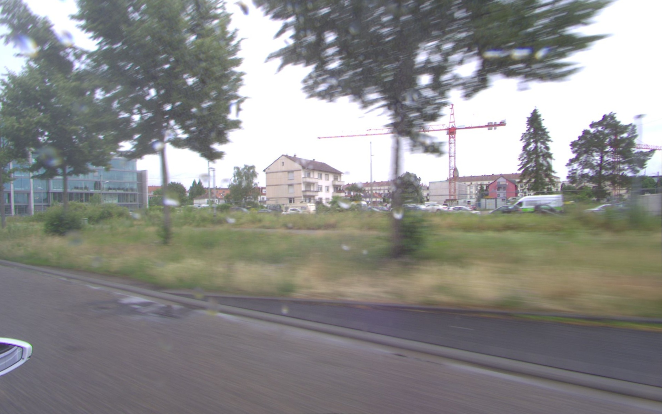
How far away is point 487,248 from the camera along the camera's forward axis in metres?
9.24

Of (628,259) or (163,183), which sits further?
(163,183)

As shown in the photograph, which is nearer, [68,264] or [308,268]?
[308,268]

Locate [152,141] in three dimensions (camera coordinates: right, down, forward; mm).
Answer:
(-7282, -2820, 13771)

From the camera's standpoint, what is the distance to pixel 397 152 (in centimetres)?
841

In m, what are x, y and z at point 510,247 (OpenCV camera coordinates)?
(4.72, 0.88, 8.91)

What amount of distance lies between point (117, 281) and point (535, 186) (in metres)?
71.3

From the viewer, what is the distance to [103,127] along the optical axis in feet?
38.9

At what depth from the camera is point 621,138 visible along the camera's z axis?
59162 mm

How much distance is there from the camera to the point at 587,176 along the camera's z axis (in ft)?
207

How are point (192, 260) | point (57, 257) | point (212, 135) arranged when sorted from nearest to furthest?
point (192, 260)
point (57, 257)
point (212, 135)

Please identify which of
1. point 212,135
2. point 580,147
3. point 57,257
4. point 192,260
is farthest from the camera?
point 580,147

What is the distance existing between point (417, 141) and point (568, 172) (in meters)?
73.6

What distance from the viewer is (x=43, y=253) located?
1078cm

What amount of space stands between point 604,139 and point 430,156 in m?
66.6

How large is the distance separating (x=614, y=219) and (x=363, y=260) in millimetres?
12743

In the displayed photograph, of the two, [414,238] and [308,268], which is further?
[414,238]

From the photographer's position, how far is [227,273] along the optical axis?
7.07m

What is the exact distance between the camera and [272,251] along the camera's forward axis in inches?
409

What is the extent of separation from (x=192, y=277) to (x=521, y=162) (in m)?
73.4

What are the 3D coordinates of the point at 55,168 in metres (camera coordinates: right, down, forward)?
(-15.94, -2.46, 19.54)

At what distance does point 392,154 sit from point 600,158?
231ft

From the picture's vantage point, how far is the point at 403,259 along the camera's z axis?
8207mm
